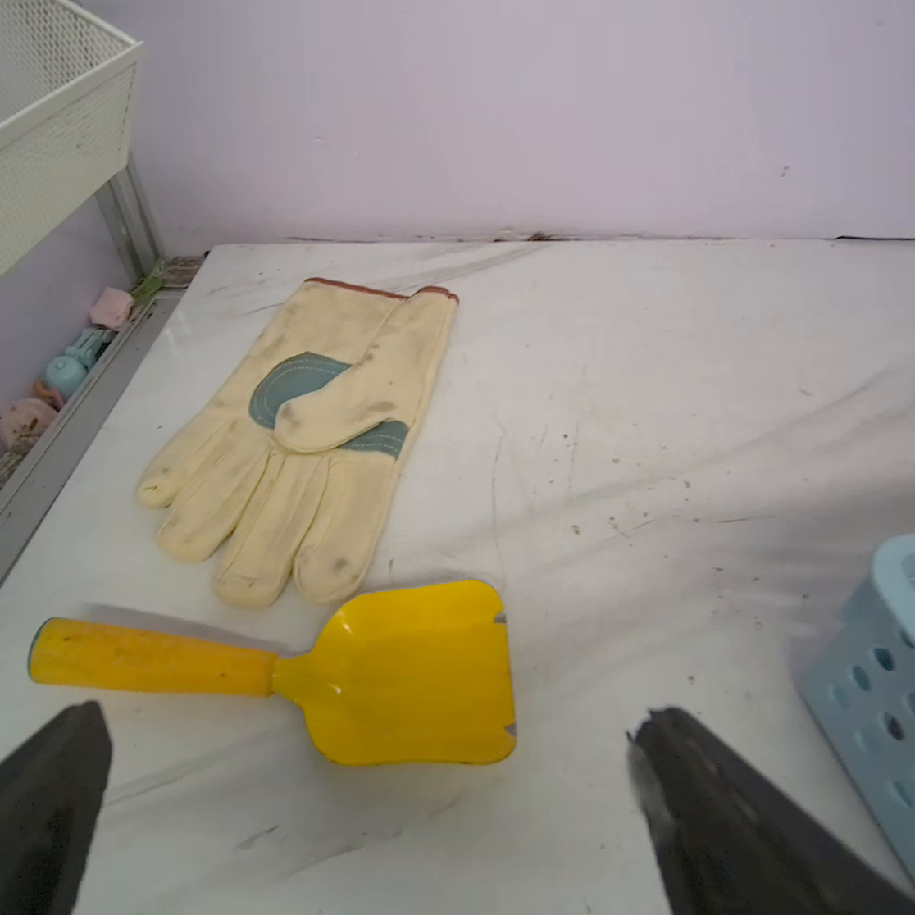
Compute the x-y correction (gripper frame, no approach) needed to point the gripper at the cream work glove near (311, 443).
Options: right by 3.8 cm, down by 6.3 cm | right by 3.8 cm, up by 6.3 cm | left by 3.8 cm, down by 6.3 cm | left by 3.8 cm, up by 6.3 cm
left by 3.8 cm, down by 6.3 cm
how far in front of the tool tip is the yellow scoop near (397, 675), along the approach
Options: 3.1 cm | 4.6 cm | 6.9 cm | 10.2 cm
10.2 cm
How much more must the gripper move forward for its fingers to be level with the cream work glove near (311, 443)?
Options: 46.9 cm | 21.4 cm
21.4 cm
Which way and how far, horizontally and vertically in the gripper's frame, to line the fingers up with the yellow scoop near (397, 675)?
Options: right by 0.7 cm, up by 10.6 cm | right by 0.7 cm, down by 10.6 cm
right by 0.7 cm, down by 10.6 cm
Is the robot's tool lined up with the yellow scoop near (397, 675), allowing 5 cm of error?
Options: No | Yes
No
